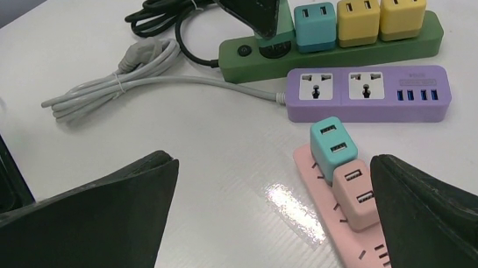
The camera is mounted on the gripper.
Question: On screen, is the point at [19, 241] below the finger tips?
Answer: yes

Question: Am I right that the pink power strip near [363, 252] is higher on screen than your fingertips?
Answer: no

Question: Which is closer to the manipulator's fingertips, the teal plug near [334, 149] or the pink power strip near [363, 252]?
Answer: the teal plug

